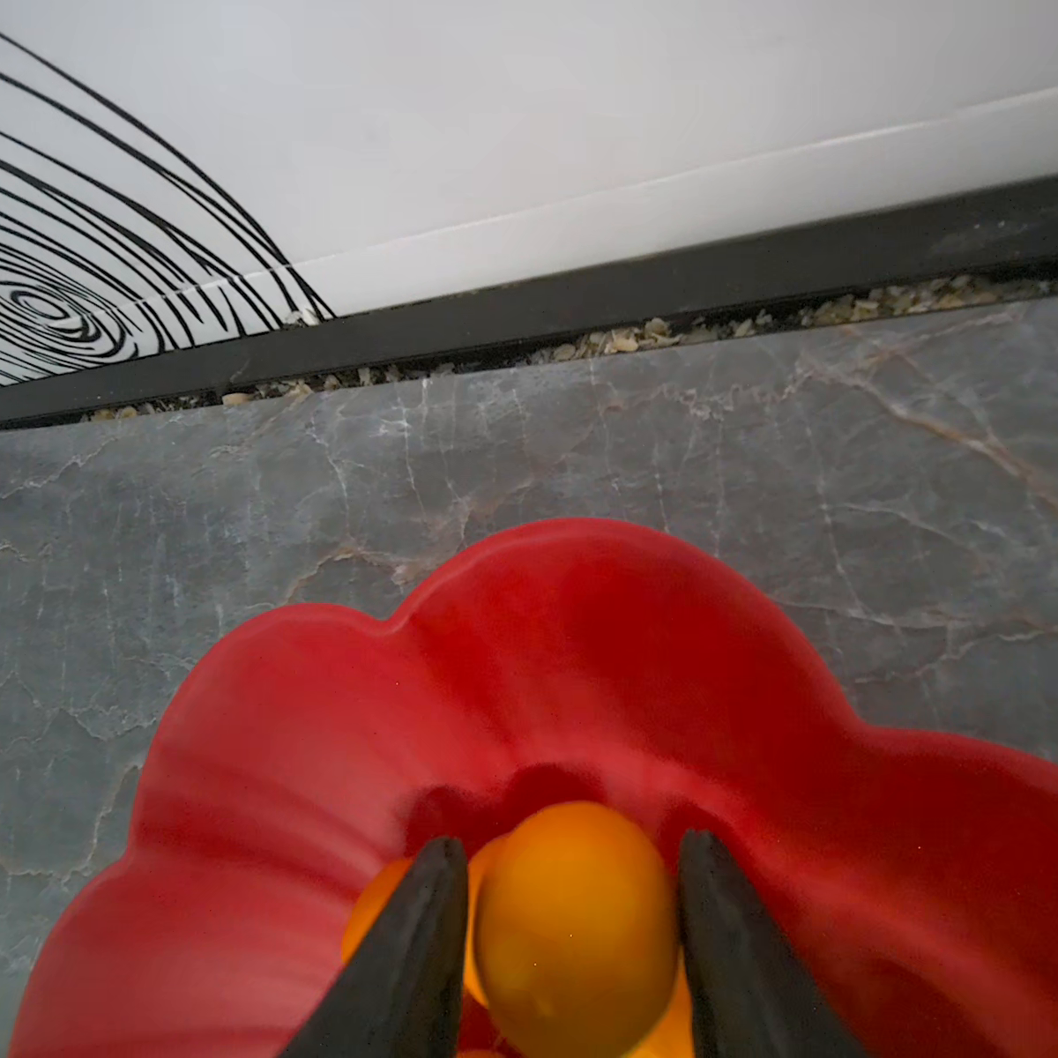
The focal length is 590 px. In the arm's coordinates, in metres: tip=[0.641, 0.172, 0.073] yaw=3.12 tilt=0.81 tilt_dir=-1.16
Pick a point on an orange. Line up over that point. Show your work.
Orange: pixel (574, 924)
Going straight down, the gripper lands at: (561, 864)
Offset right in the image: about 0.008 m
Offset up in the image: about -0.003 m
Image right, in the arm's axes = (cos(yaw), sin(yaw)) = (cos(3.12), sin(3.12)) = (-1.000, 0.022)
Image up, in the arm's axes = (-sin(yaw), cos(yaw)) = (-0.022, -1.000)
Move = offset right * image right + offset up * image up = 0.008 * (-1.000, 0.022) + (-0.003) * (-0.022, -1.000) = (-0.008, 0.003) m
New position = tip + move = (0.641, 0.172) + (-0.008, 0.003) = (0.633, 0.175) m
Length of the move = sqrt((-0.008)^2 + 0.003^2) = 0.009 m
Lined up already (within 0.02 m)? 0.009 < 0.02, so yes
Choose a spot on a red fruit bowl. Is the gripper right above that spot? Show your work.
Red fruit bowl: pixel (565, 587)
Going straight down, the gripper lands at: (561, 864)
Offset right in the image: about -0.002 m
Offset up in the image: about 0.042 m
Image right, in the arm's axes = (cos(yaw), sin(yaw)) = (cos(3.12), sin(3.12)) = (-1.000, 0.022)
Image up, in the arm's axes = (-sin(yaw), cos(yaw)) = (-0.022, -1.000)
Move = offset right * image right + offset up * image up = -0.002 * (-1.000, 0.022) + 0.042 * (-0.022, -1.000) = (0.001, -0.042) m
New position = tip + move = (0.641, 0.172) + (0.001, -0.042) = (0.642, 0.130) m
Length of the move = sqrt(0.001^2 + (-0.042)^2) = 0.042 m
Lined up (within 0.02 m)? 0.042 >= 0.02, so no
